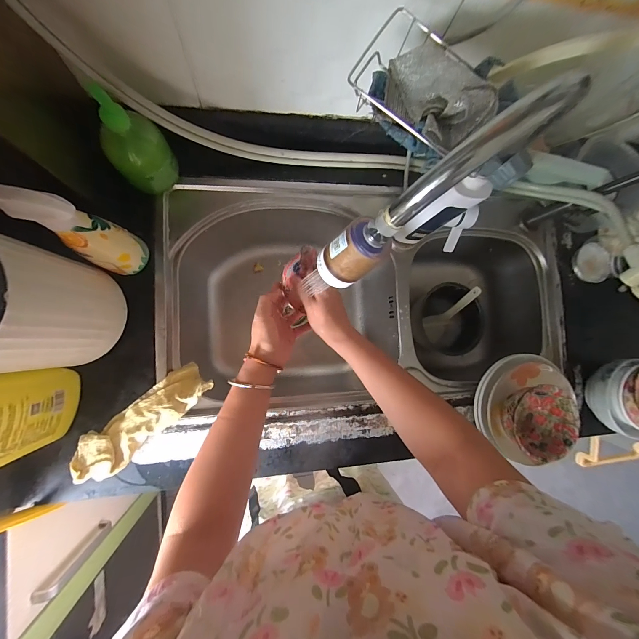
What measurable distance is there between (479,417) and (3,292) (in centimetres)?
64.3

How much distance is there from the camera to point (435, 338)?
68.7 cm

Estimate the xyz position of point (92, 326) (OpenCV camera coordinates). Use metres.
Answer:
(-0.298, 0.010, 0.372)

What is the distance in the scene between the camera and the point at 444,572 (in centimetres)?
20.5

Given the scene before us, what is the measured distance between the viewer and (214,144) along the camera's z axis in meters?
0.456

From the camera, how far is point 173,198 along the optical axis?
48.3 cm

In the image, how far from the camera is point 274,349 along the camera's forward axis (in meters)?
0.383

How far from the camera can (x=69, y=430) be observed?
425 millimetres

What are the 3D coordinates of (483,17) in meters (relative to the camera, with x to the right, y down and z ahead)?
(0.192, -0.353, 0.331)

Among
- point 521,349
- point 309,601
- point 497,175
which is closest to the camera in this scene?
point 309,601

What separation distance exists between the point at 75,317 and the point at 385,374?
383 millimetres

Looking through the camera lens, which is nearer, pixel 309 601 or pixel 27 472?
pixel 309 601

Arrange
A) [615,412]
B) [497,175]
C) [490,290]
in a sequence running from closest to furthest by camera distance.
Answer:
[497,175]
[615,412]
[490,290]

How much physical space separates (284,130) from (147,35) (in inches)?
8.46

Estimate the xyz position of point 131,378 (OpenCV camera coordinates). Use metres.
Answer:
(-0.302, 0.095, 0.457)

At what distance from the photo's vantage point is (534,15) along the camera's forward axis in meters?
0.351

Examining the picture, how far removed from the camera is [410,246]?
1.821 ft

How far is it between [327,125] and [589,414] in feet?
2.485

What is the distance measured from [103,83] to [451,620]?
2.043ft

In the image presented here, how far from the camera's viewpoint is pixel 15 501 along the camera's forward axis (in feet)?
1.324

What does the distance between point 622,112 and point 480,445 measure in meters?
0.592

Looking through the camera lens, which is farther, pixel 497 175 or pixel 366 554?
pixel 497 175

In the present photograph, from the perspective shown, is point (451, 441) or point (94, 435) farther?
point (94, 435)
